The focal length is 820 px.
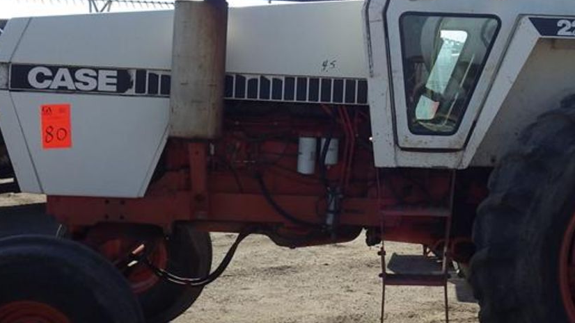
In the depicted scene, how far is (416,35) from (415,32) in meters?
0.01

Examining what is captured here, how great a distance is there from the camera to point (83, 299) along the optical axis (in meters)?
3.70

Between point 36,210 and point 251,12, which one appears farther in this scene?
point 36,210

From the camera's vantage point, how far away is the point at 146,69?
13.6 ft

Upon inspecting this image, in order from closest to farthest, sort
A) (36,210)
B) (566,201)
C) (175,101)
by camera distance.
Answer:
(566,201) < (175,101) < (36,210)

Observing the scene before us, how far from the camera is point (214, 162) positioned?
4296 millimetres

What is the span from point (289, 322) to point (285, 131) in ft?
5.50

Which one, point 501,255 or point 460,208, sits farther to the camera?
point 460,208

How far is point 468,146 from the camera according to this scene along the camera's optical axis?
3.68 metres

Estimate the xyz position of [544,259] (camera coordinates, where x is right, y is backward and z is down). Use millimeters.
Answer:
(1047, -3262, 406)

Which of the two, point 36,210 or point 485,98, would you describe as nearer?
point 485,98

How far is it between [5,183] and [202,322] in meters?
5.01

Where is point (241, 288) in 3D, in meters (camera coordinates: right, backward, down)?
(-0.33, -6.36, 0.95)

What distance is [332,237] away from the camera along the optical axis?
4.30 meters

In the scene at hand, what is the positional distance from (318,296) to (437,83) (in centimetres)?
267

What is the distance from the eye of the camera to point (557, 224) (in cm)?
325

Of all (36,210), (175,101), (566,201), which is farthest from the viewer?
(36,210)

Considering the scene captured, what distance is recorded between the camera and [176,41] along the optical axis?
3847 millimetres

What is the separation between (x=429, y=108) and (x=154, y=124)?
1354 millimetres

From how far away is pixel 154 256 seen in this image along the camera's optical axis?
4988 millimetres

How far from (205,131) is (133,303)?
817 mm

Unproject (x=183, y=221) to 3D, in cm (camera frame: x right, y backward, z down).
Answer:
(-51, -434, 30)

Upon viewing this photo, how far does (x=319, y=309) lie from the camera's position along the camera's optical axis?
5.69m
